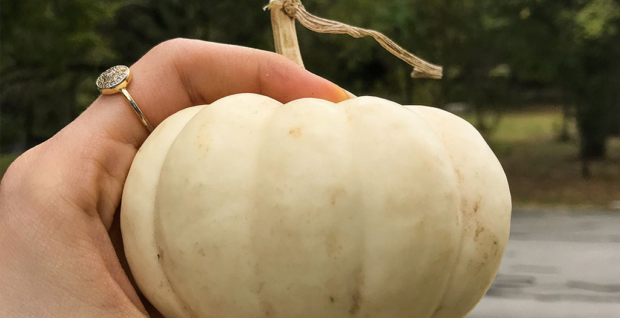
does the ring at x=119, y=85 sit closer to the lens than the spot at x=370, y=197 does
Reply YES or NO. NO
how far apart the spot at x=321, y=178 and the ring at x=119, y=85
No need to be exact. ~0.07 m
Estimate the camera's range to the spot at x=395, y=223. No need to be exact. ~0.20 m
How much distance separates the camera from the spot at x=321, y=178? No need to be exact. ~0.20 m
